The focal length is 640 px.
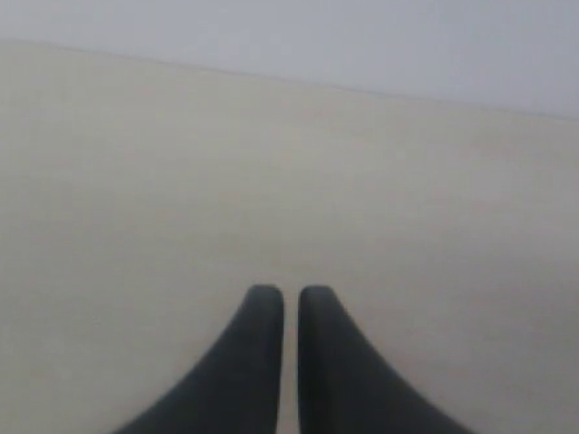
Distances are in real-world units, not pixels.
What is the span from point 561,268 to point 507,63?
28.7cm

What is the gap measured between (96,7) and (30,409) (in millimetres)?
495

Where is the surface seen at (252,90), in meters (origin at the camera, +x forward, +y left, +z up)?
(0.666, 0.038, 0.132)

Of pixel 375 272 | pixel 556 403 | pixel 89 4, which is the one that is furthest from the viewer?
pixel 89 4

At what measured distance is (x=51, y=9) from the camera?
0.707 meters

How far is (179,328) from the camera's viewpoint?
1.247 ft

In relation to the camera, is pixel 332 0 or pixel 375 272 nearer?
pixel 375 272

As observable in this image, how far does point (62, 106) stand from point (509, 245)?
1.378 ft

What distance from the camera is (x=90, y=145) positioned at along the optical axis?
55.0cm

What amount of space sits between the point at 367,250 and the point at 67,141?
28.1 cm

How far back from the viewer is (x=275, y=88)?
67.6cm

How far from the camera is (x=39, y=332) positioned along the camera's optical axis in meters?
0.373

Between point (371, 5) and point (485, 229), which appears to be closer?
point (485, 229)

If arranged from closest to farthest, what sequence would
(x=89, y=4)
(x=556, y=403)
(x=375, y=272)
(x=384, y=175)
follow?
(x=556, y=403)
(x=375, y=272)
(x=384, y=175)
(x=89, y=4)

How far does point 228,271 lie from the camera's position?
1.393 feet

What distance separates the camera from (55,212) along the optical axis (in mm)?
469

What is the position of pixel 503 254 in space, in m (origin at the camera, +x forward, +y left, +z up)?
(0.451, -0.150, -0.026)

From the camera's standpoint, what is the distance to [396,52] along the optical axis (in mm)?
664

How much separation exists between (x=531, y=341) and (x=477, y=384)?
51 mm

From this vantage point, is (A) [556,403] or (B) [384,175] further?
(B) [384,175]

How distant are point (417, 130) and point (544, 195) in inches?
5.51

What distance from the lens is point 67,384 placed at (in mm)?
344

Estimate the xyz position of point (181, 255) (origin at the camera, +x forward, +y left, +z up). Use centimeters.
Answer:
(43.5, 7.3, -2.6)
